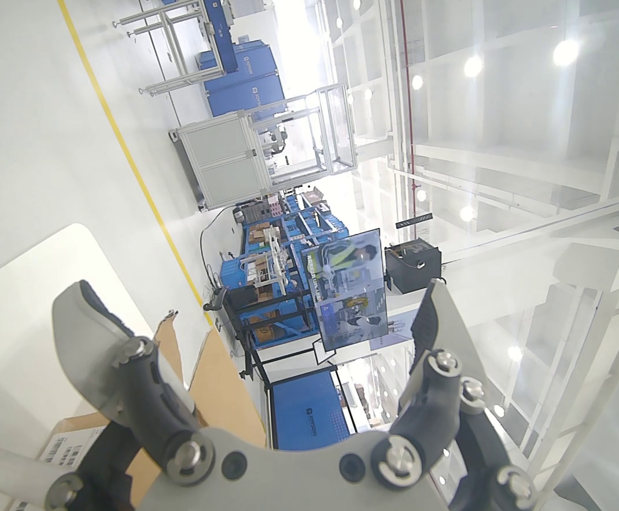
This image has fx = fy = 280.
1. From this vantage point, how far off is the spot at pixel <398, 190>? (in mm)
7053
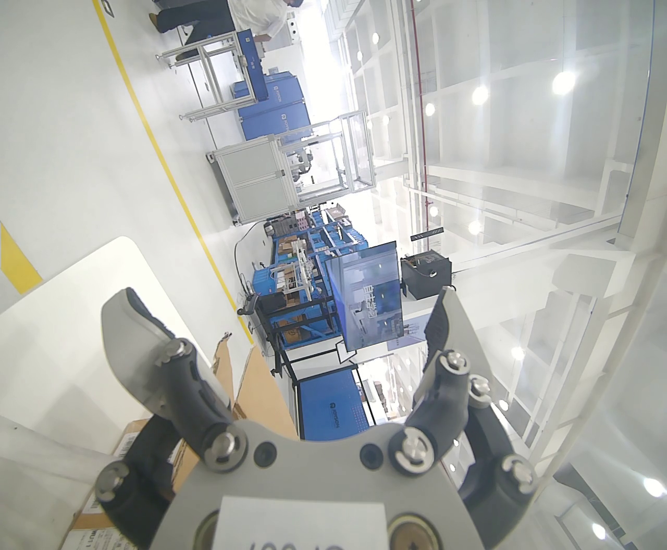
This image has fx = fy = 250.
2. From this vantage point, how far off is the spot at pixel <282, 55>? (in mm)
6818
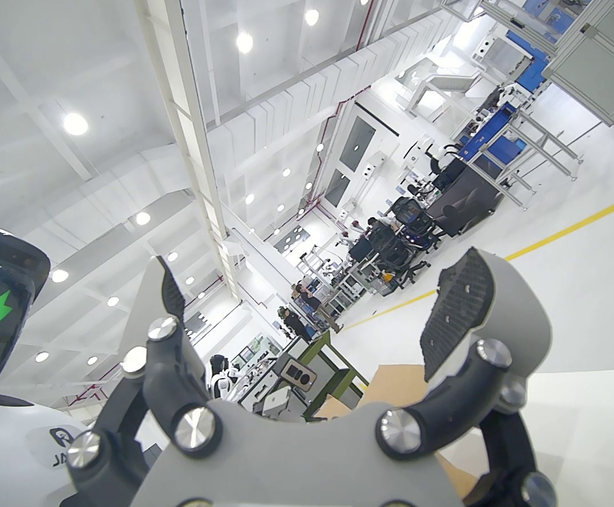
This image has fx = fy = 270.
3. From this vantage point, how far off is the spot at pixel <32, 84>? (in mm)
2496
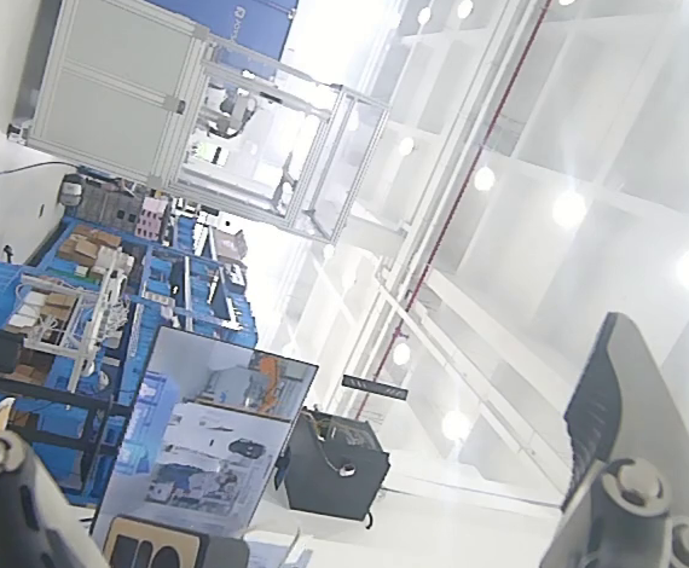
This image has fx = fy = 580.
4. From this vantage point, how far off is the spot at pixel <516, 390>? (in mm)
5823
